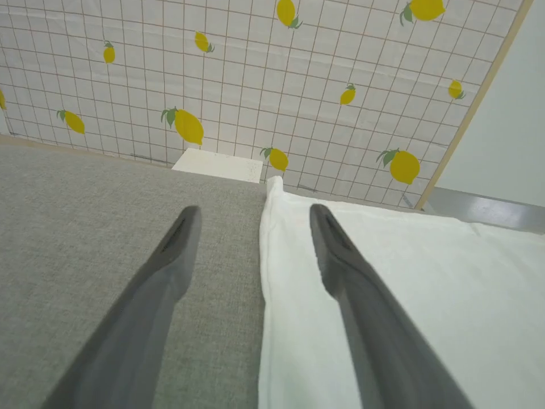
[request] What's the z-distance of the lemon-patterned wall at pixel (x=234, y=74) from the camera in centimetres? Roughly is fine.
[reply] 66 centimetres
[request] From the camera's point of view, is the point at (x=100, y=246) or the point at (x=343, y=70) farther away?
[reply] The point at (x=343, y=70)
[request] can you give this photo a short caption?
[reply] gripper over white cloth by a lemon-print backdrop
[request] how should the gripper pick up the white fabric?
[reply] pinch a raised fold or edge gently
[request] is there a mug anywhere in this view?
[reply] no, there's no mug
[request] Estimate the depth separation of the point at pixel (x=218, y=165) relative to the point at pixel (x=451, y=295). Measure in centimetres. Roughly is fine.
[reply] 54 centimetres
